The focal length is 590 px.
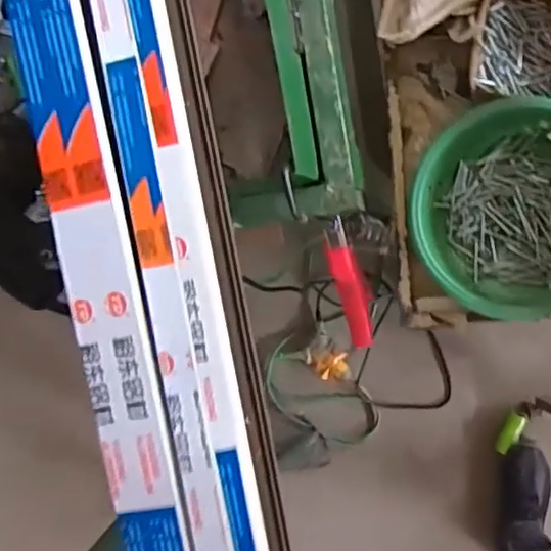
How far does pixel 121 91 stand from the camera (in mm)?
450

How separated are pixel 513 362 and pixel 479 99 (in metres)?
0.755

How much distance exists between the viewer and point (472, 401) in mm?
1235

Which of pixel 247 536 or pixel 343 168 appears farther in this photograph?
pixel 343 168

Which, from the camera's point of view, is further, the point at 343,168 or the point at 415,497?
the point at 415,497

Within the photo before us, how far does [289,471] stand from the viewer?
1.338m

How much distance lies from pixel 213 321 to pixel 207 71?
0.346 metres

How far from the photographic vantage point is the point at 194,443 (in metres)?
0.445

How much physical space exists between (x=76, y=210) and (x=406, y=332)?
929 mm

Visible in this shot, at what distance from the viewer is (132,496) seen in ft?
1.466

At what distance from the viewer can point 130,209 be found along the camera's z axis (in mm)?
450

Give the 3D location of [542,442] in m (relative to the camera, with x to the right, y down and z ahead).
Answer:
(0.588, 0.368, 1.215)

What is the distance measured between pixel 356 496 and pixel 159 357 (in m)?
1.037

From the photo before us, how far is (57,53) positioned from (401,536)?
4.124ft

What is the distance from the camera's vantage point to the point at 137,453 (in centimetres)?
44.2

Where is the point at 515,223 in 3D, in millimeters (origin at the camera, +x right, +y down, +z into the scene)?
(270, -58, 624)

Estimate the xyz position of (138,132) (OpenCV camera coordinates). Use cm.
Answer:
(-9.5, -10.3, 44.7)

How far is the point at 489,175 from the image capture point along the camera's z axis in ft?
2.082

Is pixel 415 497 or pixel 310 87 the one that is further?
pixel 415 497

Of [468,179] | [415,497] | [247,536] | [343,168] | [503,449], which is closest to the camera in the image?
[247,536]

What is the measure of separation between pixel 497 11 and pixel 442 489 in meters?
1.032

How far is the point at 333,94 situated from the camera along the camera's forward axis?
0.585 meters

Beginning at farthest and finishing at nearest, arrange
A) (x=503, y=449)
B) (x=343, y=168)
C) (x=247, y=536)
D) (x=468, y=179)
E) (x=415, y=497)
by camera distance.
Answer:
(x=415, y=497) → (x=503, y=449) → (x=468, y=179) → (x=343, y=168) → (x=247, y=536)
